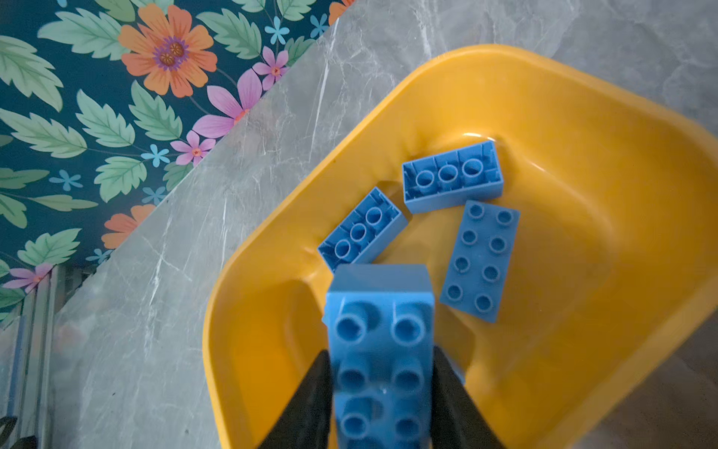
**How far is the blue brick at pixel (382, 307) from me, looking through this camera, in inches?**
2.9 in

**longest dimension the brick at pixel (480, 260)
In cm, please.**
6.3 cm

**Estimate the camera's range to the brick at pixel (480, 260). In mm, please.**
149 mm

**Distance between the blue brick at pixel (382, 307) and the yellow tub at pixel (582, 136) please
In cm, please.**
14.1 cm

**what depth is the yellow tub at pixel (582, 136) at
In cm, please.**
13.4 cm

